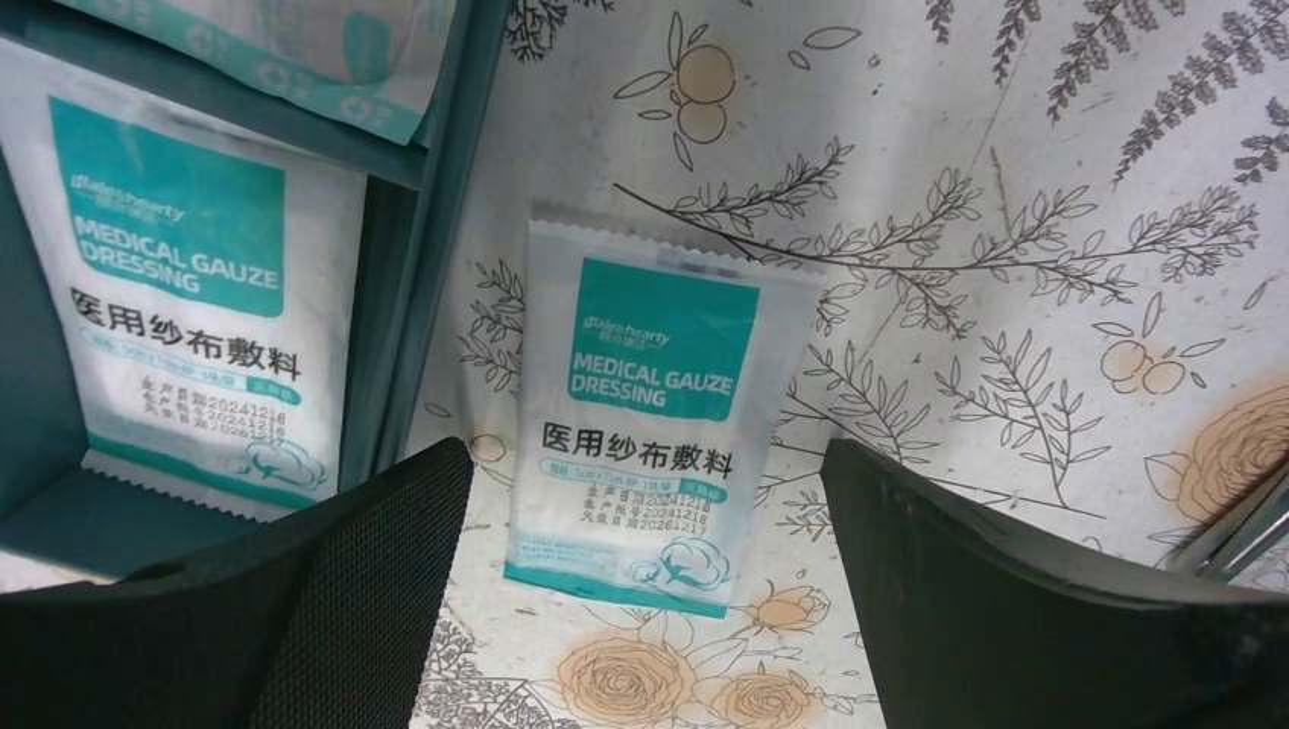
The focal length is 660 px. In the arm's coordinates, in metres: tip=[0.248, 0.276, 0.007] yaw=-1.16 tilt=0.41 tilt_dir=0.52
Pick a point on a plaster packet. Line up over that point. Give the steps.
Plaster packet: pixel (342, 56)
Going straight down, the gripper lands at: (647, 447)
Gap right in the picture: about -0.049 m
Gap up in the picture: about 0.082 m
Picture right, in the arm's axes = (cos(yaw), sin(yaw)) = (cos(-1.16), sin(-1.16)) = (0.399, -0.917)
Picture up, in the arm's axes = (-sin(yaw), cos(yaw)) = (0.917, 0.399)
Move = gap right * picture right + gap up * picture up = -0.049 * (0.399, -0.917) + 0.082 * (0.917, 0.399) = (0.056, 0.078) m
Target = tip + move = (0.248, 0.276) + (0.056, 0.078) = (0.304, 0.354) m
Distance to move = sqrt(0.056^2 + 0.078^2) = 0.096 m
Lined up before moving (within 0.02 m)? 0.096 >= 0.02, so no
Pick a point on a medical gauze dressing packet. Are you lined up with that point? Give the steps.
Medical gauze dressing packet: pixel (665, 325)
Going straight down, the gripper lands at: (647, 447)
Gap right in the picture: about 0.003 m
Gap up in the picture: about 0.031 m
Picture right, in the arm's axes = (cos(yaw), sin(yaw)) = (cos(-1.16), sin(-1.16)) = (0.399, -0.917)
Picture up, in the arm's axes = (-sin(yaw), cos(yaw)) = (0.917, 0.399)
Move = gap right * picture right + gap up * picture up = 0.003 * (0.399, -0.917) + 0.031 * (0.917, 0.399) = (0.030, 0.010) m
Target = tip + move = (0.248, 0.276) + (0.030, 0.010) = (0.278, 0.286) m
Distance to move = sqrt(0.030^2 + 0.010^2) = 0.032 m
Lined up (within 0.02 m)? 0.032 >= 0.02, so no
